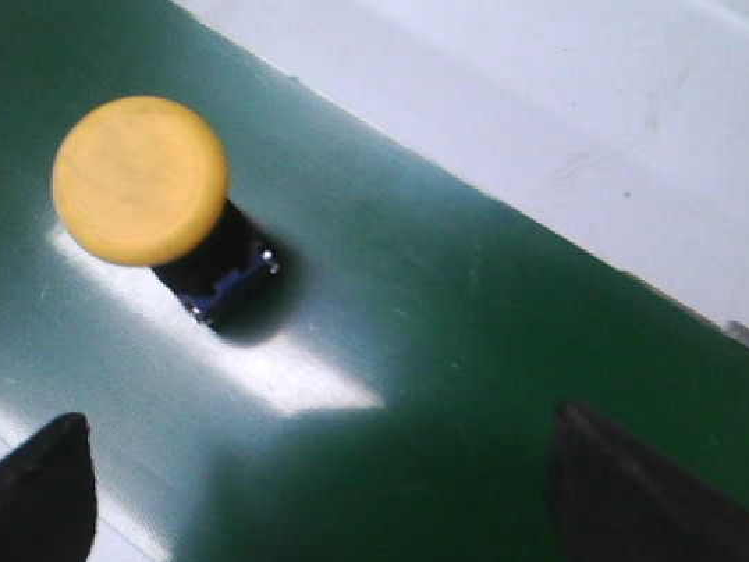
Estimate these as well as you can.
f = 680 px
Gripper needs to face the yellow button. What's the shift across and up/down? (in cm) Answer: 3.8 cm left and 4.2 cm up should do it.
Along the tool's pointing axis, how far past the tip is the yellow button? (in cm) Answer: About 3.5 cm, forward only.
